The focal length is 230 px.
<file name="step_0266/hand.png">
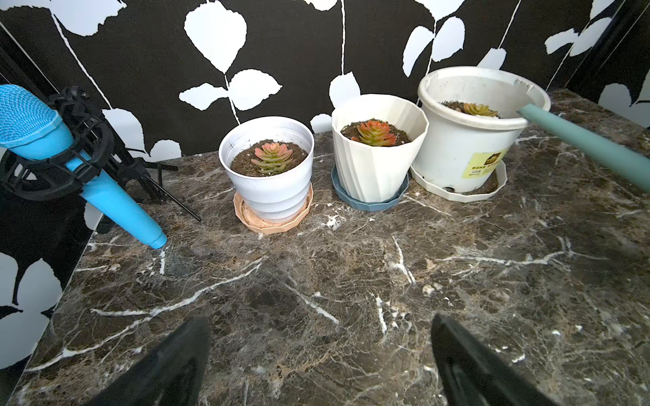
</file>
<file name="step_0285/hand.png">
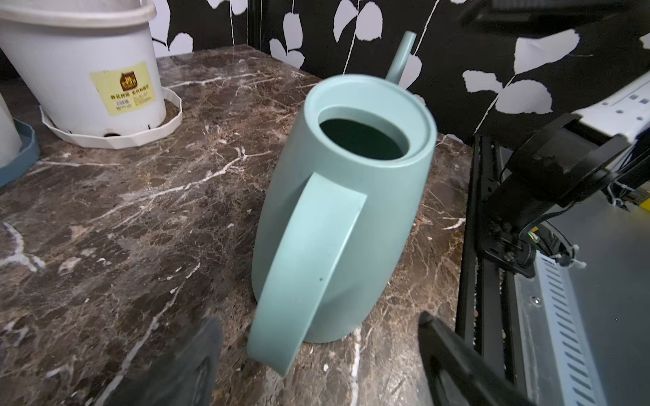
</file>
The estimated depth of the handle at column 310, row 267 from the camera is 9.4 centimetres.
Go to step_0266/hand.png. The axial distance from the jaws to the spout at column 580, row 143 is 17.3 centimetres.
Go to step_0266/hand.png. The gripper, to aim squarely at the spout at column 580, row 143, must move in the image up.
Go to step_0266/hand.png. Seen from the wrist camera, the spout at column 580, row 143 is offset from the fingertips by 27.4 centimetres to the right.
